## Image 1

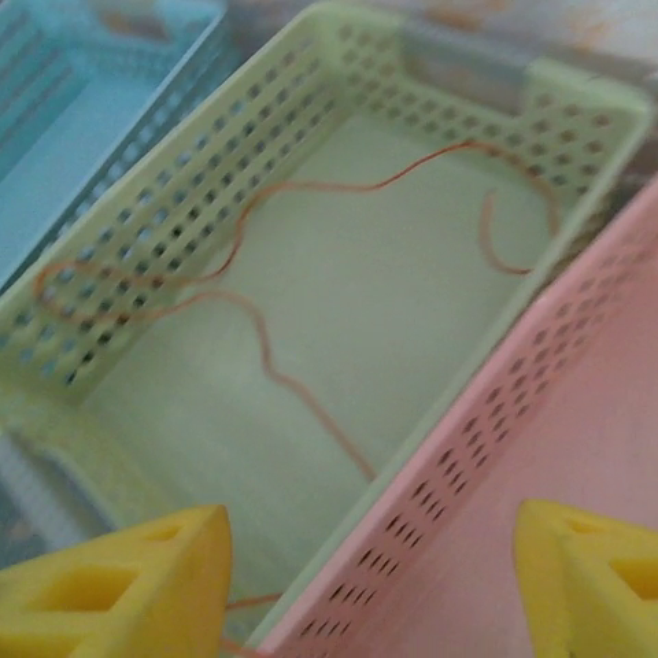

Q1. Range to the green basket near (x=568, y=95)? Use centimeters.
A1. 24.6

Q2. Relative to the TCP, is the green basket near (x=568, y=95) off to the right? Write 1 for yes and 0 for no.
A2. 1

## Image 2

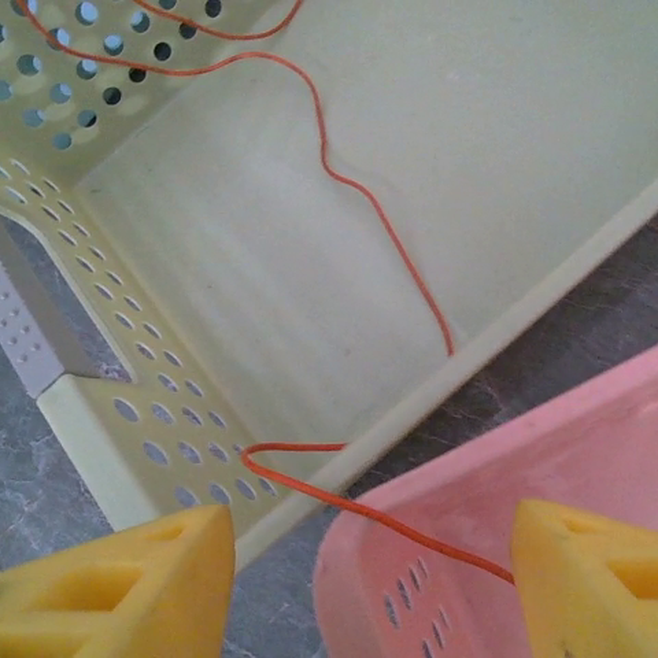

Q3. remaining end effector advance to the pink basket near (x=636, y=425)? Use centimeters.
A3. 7.3

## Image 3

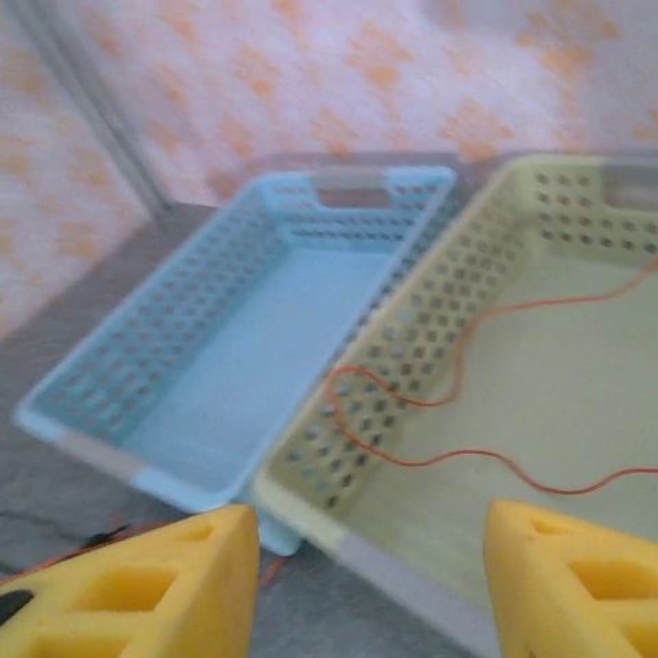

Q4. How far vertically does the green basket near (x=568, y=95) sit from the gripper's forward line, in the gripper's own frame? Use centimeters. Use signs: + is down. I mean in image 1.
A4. -6.0

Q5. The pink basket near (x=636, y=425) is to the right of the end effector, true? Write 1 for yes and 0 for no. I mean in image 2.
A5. 1

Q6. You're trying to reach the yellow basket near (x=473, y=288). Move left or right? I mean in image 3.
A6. right

